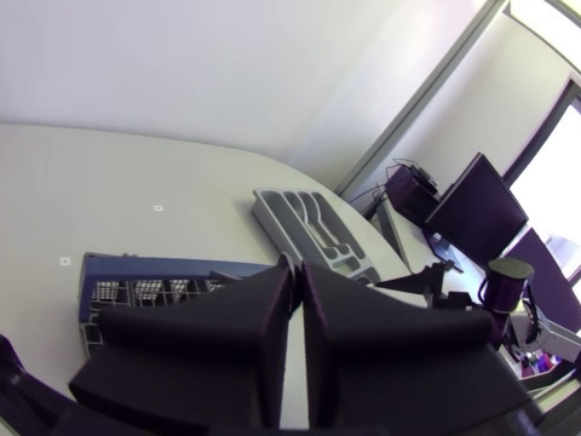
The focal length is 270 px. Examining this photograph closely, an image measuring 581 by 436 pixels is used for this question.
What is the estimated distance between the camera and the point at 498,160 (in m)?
1.702

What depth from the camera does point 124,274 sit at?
174mm

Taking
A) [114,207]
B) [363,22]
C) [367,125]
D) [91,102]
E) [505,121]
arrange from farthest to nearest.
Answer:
1. [505,121]
2. [367,125]
3. [363,22]
4. [91,102]
5. [114,207]

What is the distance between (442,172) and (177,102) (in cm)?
206.1

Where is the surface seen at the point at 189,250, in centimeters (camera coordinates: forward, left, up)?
(49.2, 19.0, -6.2)

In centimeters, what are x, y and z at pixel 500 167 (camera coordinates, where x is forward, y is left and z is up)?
(169.8, -167.9, 36.8)

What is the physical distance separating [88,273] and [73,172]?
0.408m

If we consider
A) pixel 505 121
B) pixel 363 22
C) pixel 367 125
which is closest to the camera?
pixel 363 22

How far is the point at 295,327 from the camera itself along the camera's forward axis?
1.650 feet

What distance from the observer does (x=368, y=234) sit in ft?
3.281

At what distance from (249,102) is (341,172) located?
2.668 ft

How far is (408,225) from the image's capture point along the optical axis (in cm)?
139.0

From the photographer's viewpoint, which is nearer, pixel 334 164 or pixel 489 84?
pixel 334 164

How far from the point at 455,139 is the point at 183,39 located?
6.961ft

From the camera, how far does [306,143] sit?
111.6 cm

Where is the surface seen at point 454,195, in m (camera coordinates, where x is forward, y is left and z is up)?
(1.146, -0.785, 0.095)

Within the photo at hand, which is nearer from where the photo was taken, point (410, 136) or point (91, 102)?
point (91, 102)

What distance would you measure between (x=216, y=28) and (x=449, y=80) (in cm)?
158.9

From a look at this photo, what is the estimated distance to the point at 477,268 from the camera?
164.5 cm

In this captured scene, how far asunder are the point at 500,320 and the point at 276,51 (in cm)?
81.1

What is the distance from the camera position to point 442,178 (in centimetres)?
199.9

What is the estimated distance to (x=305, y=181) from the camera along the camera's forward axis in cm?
102.2
